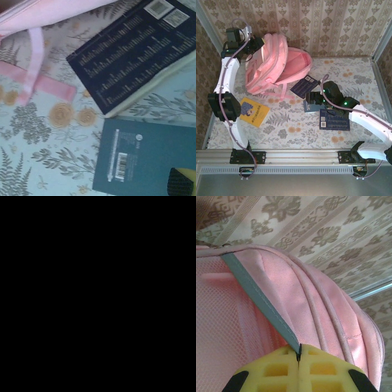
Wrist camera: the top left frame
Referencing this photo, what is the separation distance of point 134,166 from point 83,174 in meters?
0.070

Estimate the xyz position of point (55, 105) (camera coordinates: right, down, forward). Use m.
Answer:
(-0.068, 0.012, 0.334)

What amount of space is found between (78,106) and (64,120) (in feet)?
0.096

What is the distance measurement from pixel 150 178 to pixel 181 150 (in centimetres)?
4.7

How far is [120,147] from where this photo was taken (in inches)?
10.60

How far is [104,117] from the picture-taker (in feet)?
0.996

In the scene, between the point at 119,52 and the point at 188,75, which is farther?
the point at 119,52

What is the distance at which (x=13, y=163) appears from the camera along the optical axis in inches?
12.53

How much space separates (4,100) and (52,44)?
130 millimetres

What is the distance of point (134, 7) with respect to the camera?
35.1cm

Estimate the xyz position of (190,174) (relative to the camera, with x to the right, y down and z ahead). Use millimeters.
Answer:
(35, 29, 86)

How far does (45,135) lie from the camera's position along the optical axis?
320 millimetres

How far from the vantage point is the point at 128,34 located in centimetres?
33.1

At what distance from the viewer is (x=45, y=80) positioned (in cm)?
35.5

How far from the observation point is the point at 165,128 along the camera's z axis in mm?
262

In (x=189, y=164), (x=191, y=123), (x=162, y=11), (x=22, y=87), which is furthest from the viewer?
(x=22, y=87)

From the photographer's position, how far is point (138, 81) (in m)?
0.293

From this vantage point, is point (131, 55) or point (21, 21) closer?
point (21, 21)

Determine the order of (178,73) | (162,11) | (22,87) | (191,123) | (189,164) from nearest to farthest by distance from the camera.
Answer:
(189,164) → (191,123) → (178,73) → (162,11) → (22,87)

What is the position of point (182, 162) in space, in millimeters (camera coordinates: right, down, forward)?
(92, 70, 245)

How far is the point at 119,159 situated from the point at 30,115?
16.2 cm

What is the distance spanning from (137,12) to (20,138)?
0.887 feet

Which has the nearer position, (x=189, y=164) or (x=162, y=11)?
(x=189, y=164)
